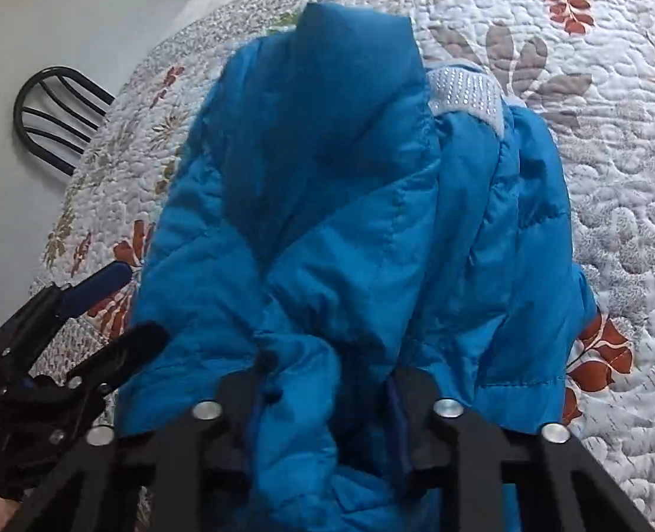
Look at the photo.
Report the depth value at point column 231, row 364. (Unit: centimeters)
Around 13.3 cm.
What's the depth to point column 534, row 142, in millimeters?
Around 147 mm.
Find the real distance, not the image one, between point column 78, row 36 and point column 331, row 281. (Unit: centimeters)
Around 155.8 cm.
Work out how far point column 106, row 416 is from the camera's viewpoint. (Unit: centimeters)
Around 31.1 cm.
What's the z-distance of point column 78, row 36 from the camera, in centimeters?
Around 95.1 cm.
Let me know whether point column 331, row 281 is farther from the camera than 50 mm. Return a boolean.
True
